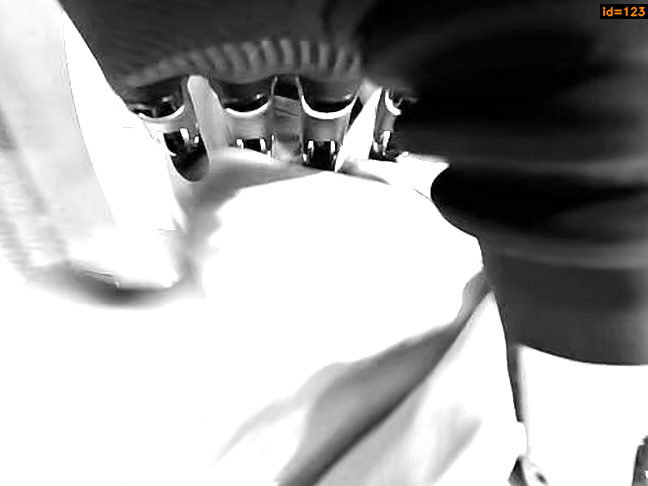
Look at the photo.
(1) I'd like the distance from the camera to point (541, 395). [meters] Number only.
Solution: 0.078
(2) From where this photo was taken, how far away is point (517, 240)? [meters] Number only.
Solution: 0.063
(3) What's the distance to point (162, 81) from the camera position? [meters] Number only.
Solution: 0.098
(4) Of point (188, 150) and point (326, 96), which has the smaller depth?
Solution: point (326, 96)
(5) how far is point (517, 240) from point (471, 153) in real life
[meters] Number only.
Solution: 0.014
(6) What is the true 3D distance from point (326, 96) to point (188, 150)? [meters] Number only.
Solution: 0.053
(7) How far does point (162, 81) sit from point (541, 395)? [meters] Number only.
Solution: 0.101
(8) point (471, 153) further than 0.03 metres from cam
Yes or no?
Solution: yes
